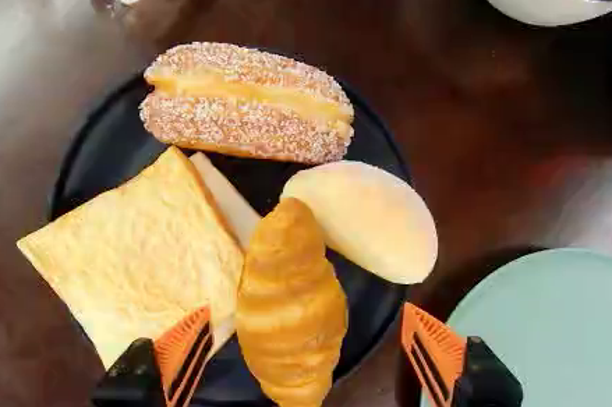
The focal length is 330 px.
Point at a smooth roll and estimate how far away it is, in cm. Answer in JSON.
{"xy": [371, 218], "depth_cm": 20.6}
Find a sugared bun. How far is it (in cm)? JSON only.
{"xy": [198, 121], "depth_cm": 19.5}
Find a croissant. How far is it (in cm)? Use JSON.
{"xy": [292, 317], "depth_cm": 18.1}
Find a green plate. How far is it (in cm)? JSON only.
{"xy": [559, 385], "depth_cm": 27.8}
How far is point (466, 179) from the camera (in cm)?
27.8
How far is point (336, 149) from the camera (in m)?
0.221
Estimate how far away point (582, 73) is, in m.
0.293
